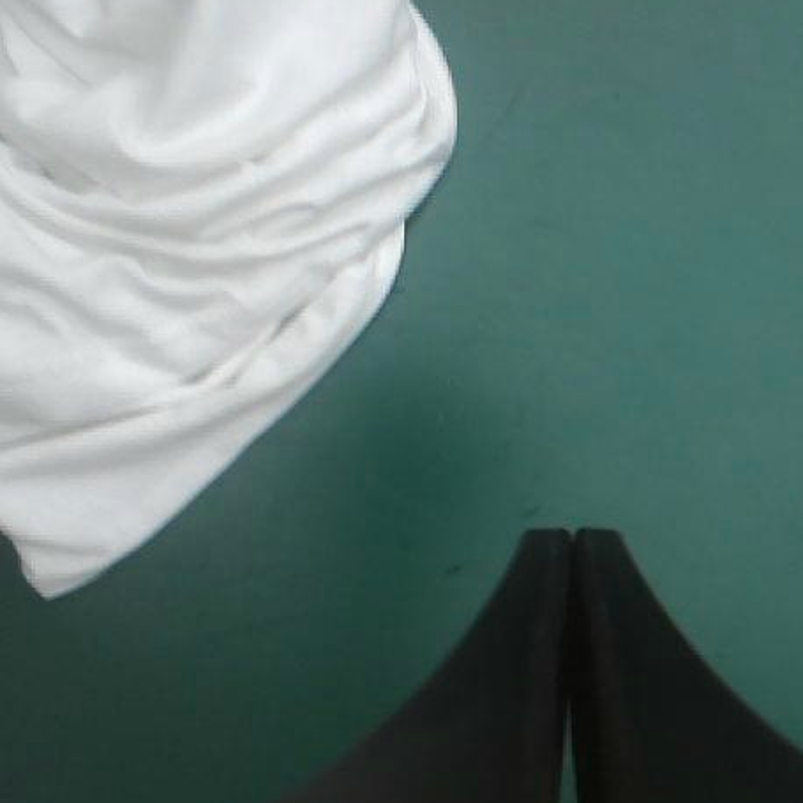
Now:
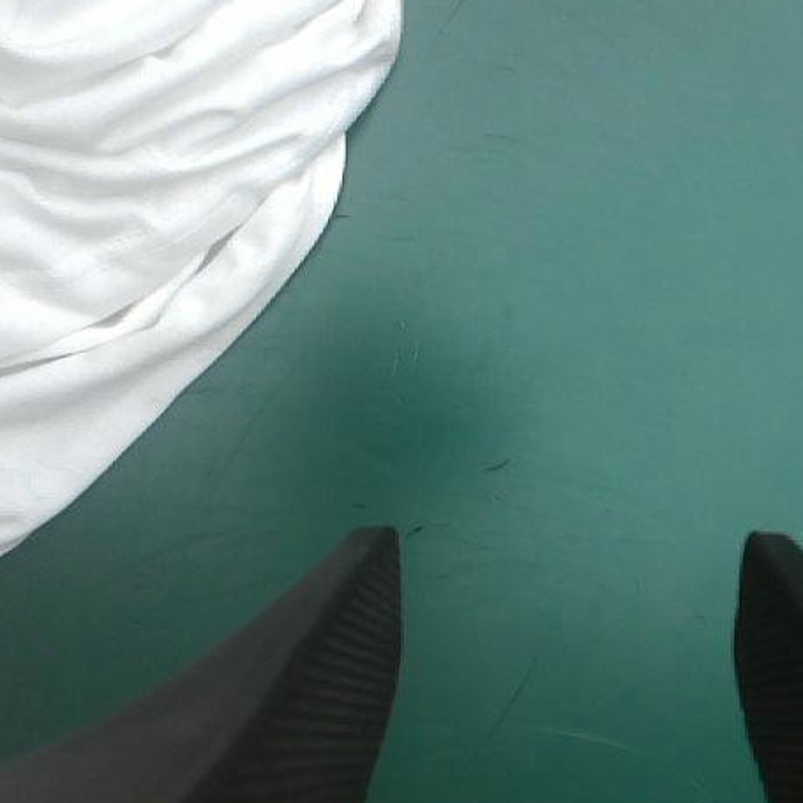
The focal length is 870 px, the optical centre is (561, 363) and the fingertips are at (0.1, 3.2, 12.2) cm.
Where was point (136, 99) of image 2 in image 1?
[234, 196]
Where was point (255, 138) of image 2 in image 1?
[329, 227]
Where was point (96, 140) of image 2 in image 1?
[198, 229]
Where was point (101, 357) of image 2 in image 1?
[185, 410]
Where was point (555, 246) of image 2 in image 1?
[585, 317]
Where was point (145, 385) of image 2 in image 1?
[220, 436]
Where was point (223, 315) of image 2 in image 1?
[292, 375]
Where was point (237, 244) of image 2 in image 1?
[308, 315]
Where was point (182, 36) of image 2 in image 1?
[275, 145]
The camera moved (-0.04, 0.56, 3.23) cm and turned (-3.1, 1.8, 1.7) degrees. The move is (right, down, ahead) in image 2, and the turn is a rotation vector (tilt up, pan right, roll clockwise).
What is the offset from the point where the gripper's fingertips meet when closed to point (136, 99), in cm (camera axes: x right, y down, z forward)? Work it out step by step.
Match in image 1: (234, 196)
Lens distortion: small
With the camera's turn undone = (234, 196) rotated by (3.1, -1.8, -1.7) degrees = (193, 155)
Shift in x = 193 − 136 = 57 px
Pixels from centre = 193 − 561 = -368 px
Depth = (focal length × move right − pixels from centre × move ahead) ÷ shift = (870 × (-0.04) − (-368) × 3.23) ÷ 57 = (-34.8 − (-1188.64)) ÷ 57 = 1153.84 ÷ 57 = 20.2 cm
Right of the camera ≈ -9.7 cm
Down from the camera ≈ -6.0 cm
From the fingertips = (right, down, depth) − fingertips = (-9.7, -6.0, 20.2) − (0.1, 3.2, 12.2) = (-9.8, -9.2, 8.0) cm
Between the fingers? no
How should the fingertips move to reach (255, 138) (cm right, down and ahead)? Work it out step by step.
Match in image 1: (329, 227)
Lens distortion: small
With the camera's turn undone = (329, 227) rotated by (3.1, -1.8, -1.7) degrees = (292, 184)
Shift in y = 184 − 138 = 46 px
Pixels from centre = 184 − 363 = -179 px
Depth = (focal length × move down − pixels from centre × move ahead) ÷ shift = (870 × 0.56 − (-179) × 3.23) ÷ 46 = (487.2 − (-578.17)) ÷ 46 = 1065.37 ÷ 46 = 23.2 cm
Right of the camera = (x − centre x) × depth ÷ focal length = (255 − 561) × 23.2 ÷ 870 = -8.2 cm
Down from the camera = (y − centre y) × depth ÷ focal length = (138 − 363) × 23.2 ÷ 870 = -6.0 cm
From the fingertips = (right, down, depth) − fingertips = (-8.2, -6.0, 23.2) − (0.1, 3.2, 12.2) = (-8.3, -9.2, 11.0) cm
Between the fingers? no
